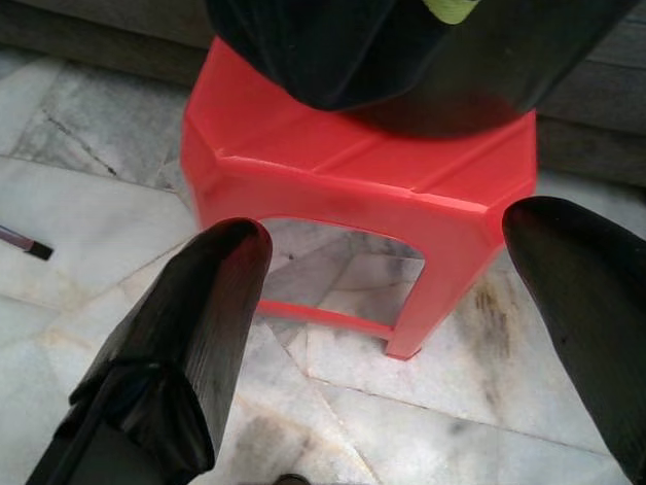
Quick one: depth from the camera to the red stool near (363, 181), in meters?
I'd say 0.277 m.
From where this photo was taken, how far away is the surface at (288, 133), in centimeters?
It's roughly 28.6 cm from the lens.
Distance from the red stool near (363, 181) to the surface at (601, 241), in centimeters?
About 20.8 cm, straight-line.
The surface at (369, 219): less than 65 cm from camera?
yes
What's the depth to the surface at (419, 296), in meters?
Looks like 0.427 m.
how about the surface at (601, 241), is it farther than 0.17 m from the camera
no
